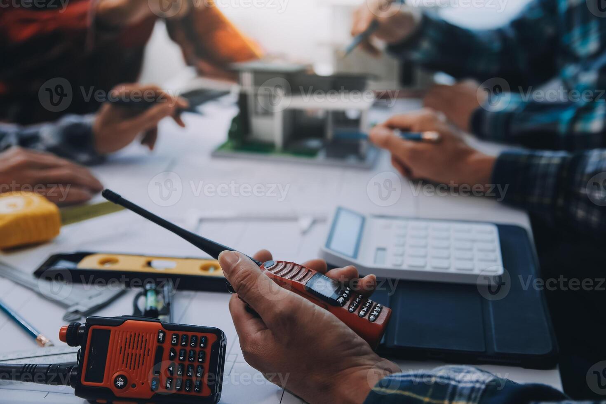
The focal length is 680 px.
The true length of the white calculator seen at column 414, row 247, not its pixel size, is 0.18 m.
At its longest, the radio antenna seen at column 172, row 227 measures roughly 0.15 m.
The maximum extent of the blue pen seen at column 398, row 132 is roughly 0.14 m.
